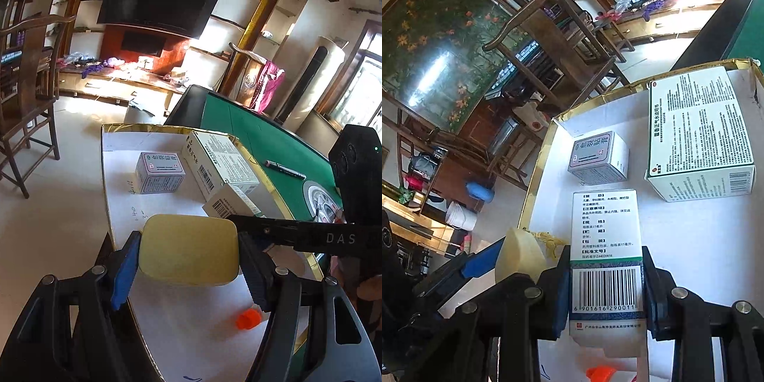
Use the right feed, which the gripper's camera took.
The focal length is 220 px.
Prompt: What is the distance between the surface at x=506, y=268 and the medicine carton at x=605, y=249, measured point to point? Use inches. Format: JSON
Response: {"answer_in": 3.5}

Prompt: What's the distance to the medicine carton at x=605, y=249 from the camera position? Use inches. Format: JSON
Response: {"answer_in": 3.9}

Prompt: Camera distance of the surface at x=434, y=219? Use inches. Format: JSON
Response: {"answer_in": 96.1}

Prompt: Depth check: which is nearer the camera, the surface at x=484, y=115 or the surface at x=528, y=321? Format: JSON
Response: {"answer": "surface at x=528, y=321"}

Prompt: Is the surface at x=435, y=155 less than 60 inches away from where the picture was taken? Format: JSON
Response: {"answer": false}

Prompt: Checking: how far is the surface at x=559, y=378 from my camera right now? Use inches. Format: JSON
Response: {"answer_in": 5.8}

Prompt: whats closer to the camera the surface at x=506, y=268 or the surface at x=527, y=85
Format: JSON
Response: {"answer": "surface at x=506, y=268"}

